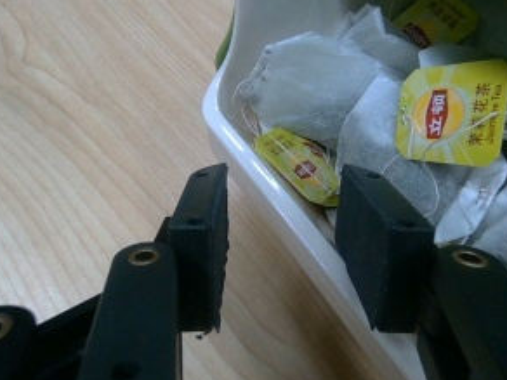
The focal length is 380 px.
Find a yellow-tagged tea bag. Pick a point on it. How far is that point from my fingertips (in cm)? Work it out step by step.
Where the fingertips would meet: at (275, 202), depth ≈ 11.2 cm
Yellow-tagged tea bag: at (454, 96), depth ≈ 10.9 cm
Ahead = object depth - fingertip depth = 10.9 - 11.2 = -0.3 cm
Right of the fingertips ≈ 5.2 cm
Down from the fingertips ≈ -3.1 cm
Total distance = sqrt(ahead^2 + right^2 + down^2) = sqrt((-0.3)^2 + 5.2^2 + (-3.1)^2) = 6.1 cm
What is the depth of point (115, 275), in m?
0.07
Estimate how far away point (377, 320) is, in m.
0.08
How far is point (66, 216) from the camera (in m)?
0.18
